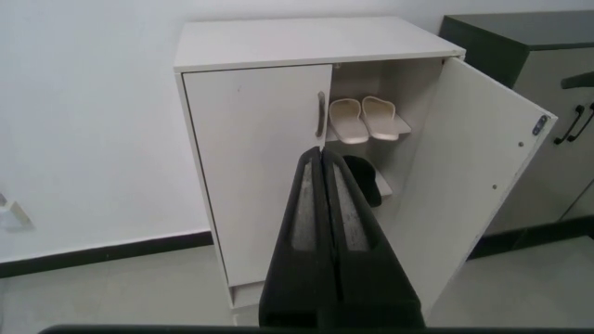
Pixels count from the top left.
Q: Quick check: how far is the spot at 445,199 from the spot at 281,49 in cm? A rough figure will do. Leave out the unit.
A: 45
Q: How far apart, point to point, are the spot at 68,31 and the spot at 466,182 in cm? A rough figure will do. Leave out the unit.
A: 85
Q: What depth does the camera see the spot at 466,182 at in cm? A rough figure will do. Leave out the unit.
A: 58
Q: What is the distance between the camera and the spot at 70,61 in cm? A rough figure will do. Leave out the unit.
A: 65
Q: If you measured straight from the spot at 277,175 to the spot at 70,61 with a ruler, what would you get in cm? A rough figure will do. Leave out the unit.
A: 51
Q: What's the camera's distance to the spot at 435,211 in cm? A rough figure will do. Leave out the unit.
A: 69
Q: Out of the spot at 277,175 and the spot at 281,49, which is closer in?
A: spot at 281,49
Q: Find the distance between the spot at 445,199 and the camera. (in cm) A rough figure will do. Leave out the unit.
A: 65
